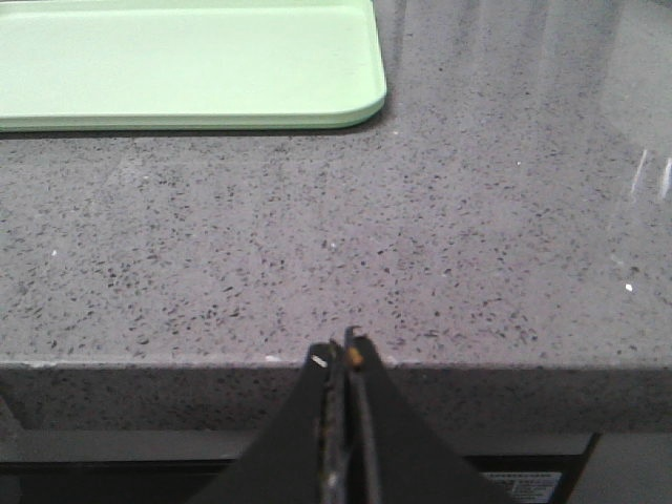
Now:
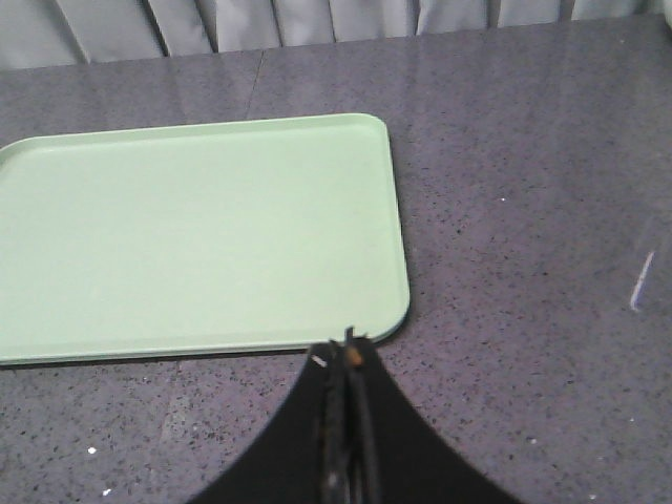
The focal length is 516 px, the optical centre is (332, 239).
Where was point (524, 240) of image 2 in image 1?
[507, 75]
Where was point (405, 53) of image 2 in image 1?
out of view
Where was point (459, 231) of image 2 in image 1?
[441, 69]
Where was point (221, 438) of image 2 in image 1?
[172, 184]
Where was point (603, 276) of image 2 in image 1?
[587, 95]
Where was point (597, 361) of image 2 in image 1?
[581, 143]
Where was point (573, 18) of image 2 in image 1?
out of view
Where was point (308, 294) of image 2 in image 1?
[280, 99]
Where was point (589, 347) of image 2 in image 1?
[572, 134]
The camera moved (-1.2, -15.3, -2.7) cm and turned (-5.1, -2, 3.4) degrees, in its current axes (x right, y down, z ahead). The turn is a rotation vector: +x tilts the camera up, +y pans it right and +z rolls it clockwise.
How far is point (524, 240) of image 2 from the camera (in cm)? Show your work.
Match in image 1: (507, 75)
Lens distortion: small
Without the rotation = (507, 75) rotated by (5.1, 2, -3.4) degrees = (522, 9)
Disparity in y = 9 − 240 = -231 px
Pixels from centre = 9 − 239 = -230 px
Depth = (focal length × move down − pixels from centre × move ahead) / disparity = (516 × (-15.3) − (-230) × (-2.7)) / (-231) = (-7894.8 − 621) / (-231) = -8515.8 / (-231) = 36.9 cm
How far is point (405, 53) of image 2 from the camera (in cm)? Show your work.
Match in image 1: out of view, so can't triangulate
Depth ≈ 62.2 cm
